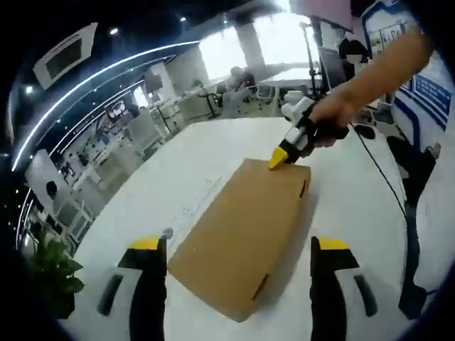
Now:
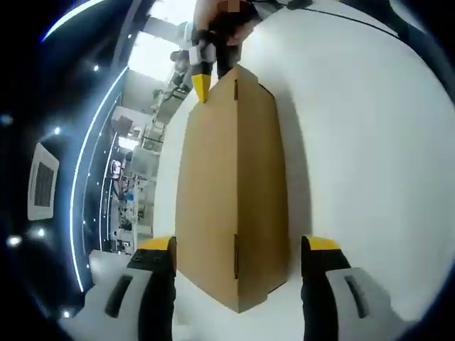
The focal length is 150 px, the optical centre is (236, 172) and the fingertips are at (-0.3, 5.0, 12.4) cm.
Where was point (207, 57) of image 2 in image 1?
[298, 144]
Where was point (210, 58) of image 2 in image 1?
[300, 147]
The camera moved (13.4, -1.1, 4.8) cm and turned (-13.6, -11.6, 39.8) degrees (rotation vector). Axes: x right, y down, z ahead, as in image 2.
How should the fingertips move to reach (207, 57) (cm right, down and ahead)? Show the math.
In image 1: (298, 144)
Lens distortion: too large to triangulate
Depth by eye ≈ 17.5 cm
Right of the camera ≈ -4.4 cm
Down from the camera ≈ -17.5 cm
Offset = (right, down, depth) − fingertips = (-4.4, -17.5, 17.5) − (-0.3, 5.0, 12.4) = (-4.1, -22.5, 5.1) cm
Between the fingers? no
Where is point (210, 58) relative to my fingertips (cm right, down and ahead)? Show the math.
In image 1: (300, 147)
Lens distortion: too large to triangulate
Depth by eye ≈ 17.5 cm
Right of the camera ≈ -3.8 cm
Down from the camera ≈ -17.1 cm
Offset = (right, down, depth) − fingertips = (-3.8, -17.1, 17.5) − (-0.3, 5.0, 12.4) = (-3.5, -22.1, 5.1) cm
Between the fingers? no
